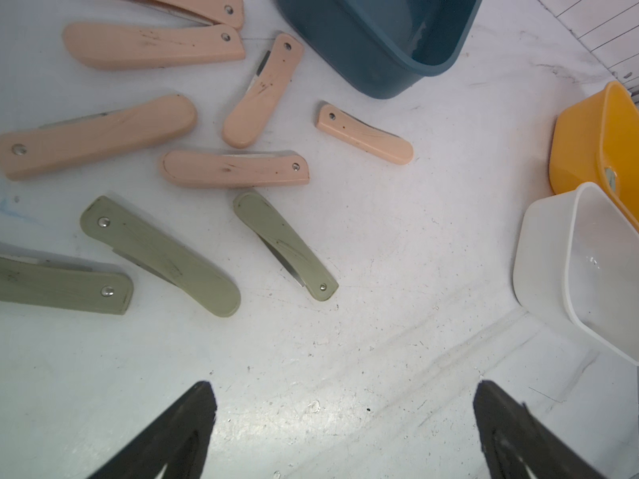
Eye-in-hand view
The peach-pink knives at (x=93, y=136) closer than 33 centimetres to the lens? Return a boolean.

True

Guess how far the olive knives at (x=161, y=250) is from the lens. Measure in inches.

Approx. 6.7 inches

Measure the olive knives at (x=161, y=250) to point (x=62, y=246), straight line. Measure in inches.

Approx. 1.9 inches

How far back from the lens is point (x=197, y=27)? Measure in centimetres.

Approx. 18.7 centimetres

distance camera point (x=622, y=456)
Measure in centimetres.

Approx. 42.3 centimetres

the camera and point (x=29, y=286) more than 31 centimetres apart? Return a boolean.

False

